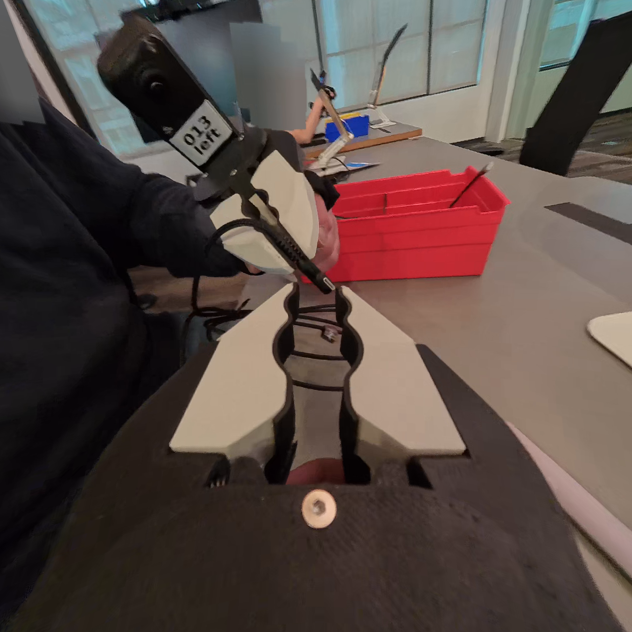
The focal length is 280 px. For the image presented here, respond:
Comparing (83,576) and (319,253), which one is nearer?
(83,576)

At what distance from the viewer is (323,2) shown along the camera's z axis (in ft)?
12.063

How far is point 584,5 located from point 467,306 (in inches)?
238.95

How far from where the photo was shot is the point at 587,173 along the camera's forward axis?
2.549 metres

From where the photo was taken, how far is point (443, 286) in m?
0.391

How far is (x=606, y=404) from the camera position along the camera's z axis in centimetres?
22.3

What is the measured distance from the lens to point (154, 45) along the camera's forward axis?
0.158 meters

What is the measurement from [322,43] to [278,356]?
5.384 metres

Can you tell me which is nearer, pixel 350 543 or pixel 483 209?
pixel 350 543

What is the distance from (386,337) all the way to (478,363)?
22.9cm

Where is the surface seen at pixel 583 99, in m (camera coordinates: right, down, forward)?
(0.856, -0.690, 0.892)

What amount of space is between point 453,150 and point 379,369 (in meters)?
1.373

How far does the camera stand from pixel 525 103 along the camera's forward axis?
3.953 meters

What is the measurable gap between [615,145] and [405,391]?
4.825 m

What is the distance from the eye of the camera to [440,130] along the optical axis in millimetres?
4434

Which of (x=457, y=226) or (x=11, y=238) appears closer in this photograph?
(x=11, y=238)

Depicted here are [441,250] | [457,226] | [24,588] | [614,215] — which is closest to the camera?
[24,588]

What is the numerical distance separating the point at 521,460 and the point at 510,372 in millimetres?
244

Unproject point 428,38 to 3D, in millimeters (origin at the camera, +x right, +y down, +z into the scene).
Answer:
(1561, -3830, 3880)

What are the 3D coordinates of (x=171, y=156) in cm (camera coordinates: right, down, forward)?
(-204.9, -227.3, 403.7)

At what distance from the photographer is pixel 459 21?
3.783m

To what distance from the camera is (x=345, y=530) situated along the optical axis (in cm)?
4.7

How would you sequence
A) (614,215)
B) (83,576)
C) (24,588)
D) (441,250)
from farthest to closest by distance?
1. (614,215)
2. (441,250)
3. (24,588)
4. (83,576)
